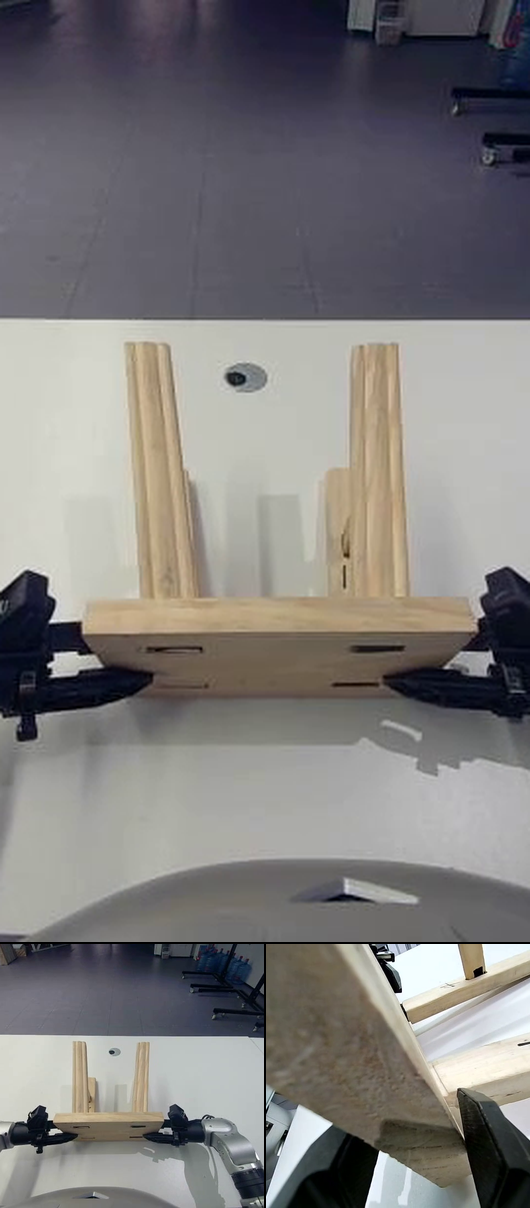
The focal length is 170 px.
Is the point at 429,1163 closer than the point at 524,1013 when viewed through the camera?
Yes

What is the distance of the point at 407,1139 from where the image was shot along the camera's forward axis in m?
0.07

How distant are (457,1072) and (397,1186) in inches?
3.67

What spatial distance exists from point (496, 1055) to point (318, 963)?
12.8 centimetres

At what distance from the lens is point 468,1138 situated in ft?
0.25

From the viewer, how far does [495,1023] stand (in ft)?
0.62

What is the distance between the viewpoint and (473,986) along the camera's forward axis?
9.14 inches

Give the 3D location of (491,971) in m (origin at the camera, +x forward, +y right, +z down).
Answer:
(0.231, 0.132, -0.149)

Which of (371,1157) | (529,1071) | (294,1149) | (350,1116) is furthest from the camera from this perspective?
(294,1149)

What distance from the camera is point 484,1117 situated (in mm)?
61

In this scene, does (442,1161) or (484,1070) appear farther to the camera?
(484,1070)

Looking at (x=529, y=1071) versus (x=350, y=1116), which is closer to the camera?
(x=350, y=1116)

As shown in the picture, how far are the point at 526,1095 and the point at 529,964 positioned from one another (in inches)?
8.51

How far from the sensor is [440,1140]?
7.1 cm

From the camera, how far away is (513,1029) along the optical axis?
0.17m

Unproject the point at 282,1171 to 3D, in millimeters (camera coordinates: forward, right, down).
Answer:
(198, -128, 108)

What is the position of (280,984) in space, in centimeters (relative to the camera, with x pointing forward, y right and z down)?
(3.6, -2.3, -1.8)

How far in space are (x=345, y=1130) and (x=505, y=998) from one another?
0.25 m

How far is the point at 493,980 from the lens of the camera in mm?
228

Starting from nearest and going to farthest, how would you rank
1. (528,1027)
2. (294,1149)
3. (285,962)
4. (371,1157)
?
1. (285,962)
2. (371,1157)
3. (528,1027)
4. (294,1149)

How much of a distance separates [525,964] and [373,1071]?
0.29 meters

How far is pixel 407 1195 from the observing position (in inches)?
4.25

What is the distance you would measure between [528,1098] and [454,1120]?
0.270ft
